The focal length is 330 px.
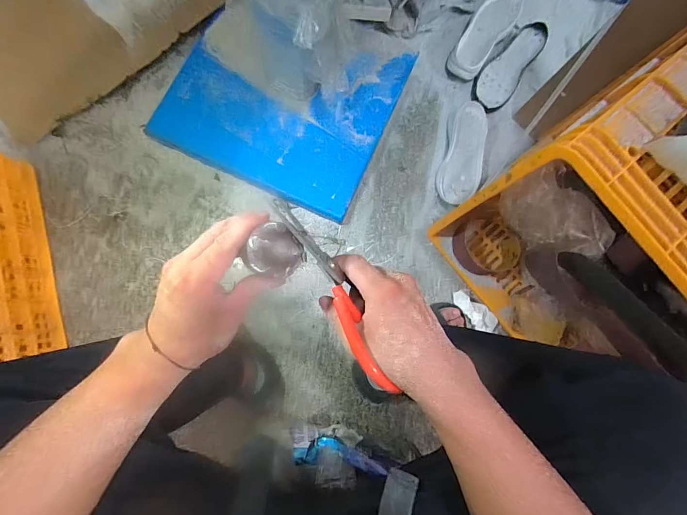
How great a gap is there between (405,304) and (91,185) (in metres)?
0.836

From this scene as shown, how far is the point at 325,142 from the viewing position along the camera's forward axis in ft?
2.570

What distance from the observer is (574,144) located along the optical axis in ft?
1.222

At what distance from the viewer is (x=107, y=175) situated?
777 mm

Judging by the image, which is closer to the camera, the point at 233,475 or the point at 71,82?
the point at 233,475

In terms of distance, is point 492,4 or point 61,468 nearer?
point 61,468

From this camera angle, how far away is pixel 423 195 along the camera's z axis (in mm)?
833

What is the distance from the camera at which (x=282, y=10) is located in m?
0.533

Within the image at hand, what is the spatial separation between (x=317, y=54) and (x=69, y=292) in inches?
29.05

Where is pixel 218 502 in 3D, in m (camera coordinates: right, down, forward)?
(-0.143, 0.279, 0.380)

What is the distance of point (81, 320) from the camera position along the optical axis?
0.733 m

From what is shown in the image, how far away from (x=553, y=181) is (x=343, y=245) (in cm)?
45.3

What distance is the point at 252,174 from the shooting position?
0.769 m

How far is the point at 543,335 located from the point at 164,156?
0.995 m

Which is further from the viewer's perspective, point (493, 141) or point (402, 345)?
point (493, 141)

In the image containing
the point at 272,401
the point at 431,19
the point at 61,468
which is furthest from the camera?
the point at 431,19

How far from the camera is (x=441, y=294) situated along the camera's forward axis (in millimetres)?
799

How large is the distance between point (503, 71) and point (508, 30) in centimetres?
11.7

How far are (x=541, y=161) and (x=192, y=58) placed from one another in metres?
0.807

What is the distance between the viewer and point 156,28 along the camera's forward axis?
2.682 ft

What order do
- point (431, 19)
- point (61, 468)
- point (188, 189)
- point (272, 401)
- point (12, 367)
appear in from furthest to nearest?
1. point (431, 19)
2. point (188, 189)
3. point (272, 401)
4. point (12, 367)
5. point (61, 468)

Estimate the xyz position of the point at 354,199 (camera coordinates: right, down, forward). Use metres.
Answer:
(0.028, -0.141, 0.809)

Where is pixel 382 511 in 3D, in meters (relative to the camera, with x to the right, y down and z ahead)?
(0.039, 0.255, 0.333)
